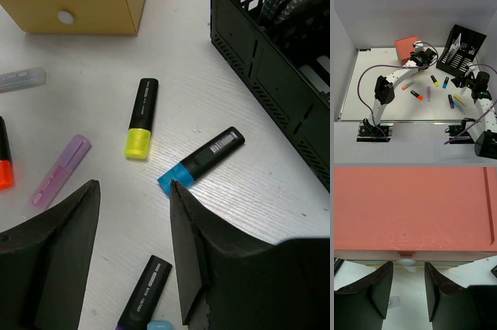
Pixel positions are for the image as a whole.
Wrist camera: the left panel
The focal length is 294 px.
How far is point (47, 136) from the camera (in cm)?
38.4
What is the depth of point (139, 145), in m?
0.337
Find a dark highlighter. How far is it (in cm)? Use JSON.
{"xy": [145, 289], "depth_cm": 28.5}
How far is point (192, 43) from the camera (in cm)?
38.8
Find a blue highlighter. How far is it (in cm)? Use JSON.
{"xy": [200, 160], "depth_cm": 31.7}
